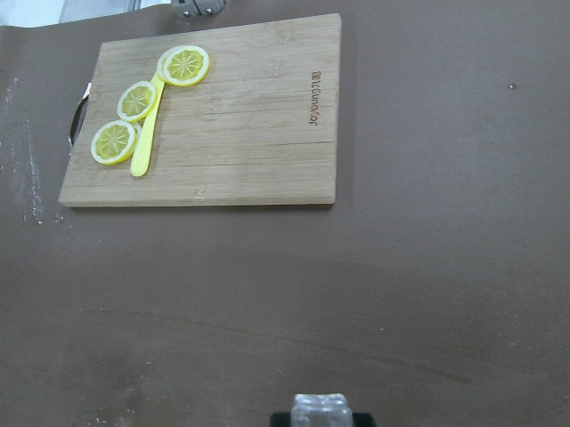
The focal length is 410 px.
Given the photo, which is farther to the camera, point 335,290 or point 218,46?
point 218,46

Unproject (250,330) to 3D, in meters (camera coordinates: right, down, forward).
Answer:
(-0.034, 0.114, 0.397)

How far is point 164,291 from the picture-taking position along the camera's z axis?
43.3 centimetres

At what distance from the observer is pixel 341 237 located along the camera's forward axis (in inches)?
16.05

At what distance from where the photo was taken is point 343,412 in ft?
0.464

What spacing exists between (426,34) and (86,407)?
0.539m

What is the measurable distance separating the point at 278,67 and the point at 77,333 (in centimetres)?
37.0

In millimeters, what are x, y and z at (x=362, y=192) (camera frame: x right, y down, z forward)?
(78, -20, 419)

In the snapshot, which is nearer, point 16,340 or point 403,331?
point 403,331

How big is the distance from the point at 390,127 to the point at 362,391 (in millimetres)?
263

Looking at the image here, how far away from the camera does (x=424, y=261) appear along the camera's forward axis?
0.381m

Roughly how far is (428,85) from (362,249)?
0.642ft

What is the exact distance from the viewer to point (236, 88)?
0.484 metres

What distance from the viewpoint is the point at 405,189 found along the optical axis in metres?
0.410

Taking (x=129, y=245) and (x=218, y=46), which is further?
(x=218, y=46)

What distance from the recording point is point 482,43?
1.470ft

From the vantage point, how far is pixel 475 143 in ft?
1.346

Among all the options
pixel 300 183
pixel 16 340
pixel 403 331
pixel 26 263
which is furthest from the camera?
pixel 26 263

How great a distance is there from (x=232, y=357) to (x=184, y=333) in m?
0.056

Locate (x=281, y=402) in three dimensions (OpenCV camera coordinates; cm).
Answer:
(-0.4, 17.0, 36.8)

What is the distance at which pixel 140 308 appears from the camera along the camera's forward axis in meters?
0.433

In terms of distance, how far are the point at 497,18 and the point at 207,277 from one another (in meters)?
0.424

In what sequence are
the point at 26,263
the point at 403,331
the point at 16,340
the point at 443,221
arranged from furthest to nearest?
the point at 26,263, the point at 16,340, the point at 443,221, the point at 403,331
